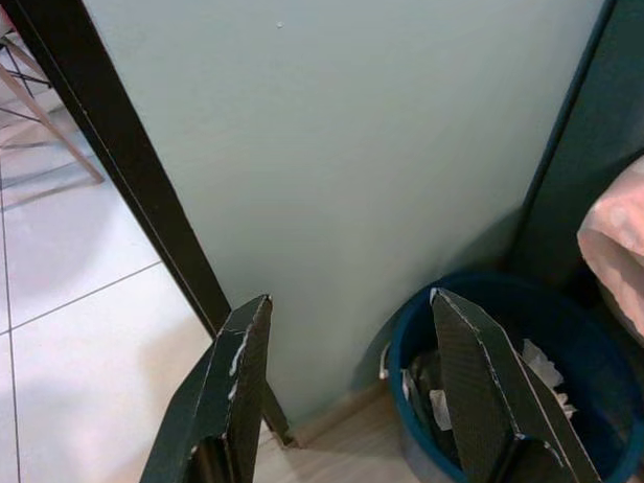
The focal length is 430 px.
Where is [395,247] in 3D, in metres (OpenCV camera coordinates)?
(0.087, 0.007, 0.506)

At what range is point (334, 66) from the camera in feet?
0.944

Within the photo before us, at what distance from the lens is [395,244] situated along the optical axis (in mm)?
500

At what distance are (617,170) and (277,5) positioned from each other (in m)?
0.427

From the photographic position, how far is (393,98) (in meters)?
0.339

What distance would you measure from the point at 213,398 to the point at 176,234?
26.4 cm

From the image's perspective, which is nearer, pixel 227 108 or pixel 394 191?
pixel 227 108

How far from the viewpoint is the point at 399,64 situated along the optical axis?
0.318 metres

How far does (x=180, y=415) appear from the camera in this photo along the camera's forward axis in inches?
2.84

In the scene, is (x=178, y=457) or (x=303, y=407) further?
(x=303, y=407)

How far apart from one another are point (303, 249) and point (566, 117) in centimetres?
35.0

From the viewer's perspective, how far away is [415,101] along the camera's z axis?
1.167 ft

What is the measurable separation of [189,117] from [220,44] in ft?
0.153

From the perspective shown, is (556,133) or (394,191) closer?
(394,191)

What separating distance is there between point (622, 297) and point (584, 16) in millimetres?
261

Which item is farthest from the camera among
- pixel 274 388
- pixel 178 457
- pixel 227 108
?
pixel 274 388

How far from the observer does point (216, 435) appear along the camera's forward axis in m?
0.066

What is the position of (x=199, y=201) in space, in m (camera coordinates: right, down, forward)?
(-0.088, -0.029, 0.306)

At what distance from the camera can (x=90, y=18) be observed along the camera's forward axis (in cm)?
19.8

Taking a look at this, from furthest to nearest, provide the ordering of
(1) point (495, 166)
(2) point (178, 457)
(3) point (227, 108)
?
(1) point (495, 166) > (3) point (227, 108) > (2) point (178, 457)

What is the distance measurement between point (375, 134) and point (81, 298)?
36.49 inches

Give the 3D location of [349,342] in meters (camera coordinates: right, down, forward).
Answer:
(0.040, 0.146, 0.623)

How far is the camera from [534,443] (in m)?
0.067
